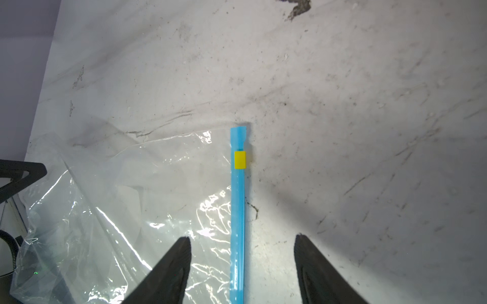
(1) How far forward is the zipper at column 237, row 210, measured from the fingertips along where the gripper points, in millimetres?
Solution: about 44 millimetres
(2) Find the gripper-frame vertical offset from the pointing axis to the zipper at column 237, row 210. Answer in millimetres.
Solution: down 21 millimetres
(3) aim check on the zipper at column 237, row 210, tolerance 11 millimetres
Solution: no
